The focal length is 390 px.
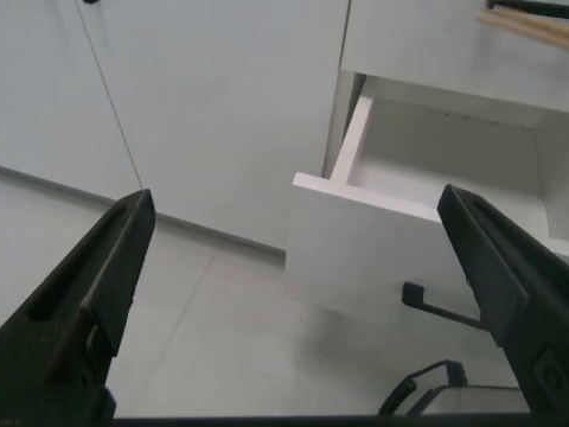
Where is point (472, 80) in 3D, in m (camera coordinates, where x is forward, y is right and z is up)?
(0.462, 0.215, 0.154)

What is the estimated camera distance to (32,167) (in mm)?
893

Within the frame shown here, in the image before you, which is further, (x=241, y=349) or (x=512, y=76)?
(x=241, y=349)

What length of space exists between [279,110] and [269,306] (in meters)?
0.460

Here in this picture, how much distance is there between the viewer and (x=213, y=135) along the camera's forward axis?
650 mm

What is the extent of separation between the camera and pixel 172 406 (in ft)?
2.410

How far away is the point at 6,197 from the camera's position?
1.020 m

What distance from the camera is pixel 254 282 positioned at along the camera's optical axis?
0.900 metres

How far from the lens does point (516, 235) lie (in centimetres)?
10.5

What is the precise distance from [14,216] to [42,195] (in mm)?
86

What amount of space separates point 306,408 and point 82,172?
0.681m

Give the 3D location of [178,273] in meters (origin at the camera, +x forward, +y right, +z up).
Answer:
(0.910, -0.252, -0.140)

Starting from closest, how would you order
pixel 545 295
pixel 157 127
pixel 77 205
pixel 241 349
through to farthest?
pixel 545 295 → pixel 157 127 → pixel 241 349 → pixel 77 205

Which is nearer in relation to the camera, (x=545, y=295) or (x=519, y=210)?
(x=545, y=295)

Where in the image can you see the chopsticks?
[568,34]

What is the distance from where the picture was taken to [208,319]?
84.3 cm

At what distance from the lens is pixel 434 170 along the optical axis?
64.3 cm

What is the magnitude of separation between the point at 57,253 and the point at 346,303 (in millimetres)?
767
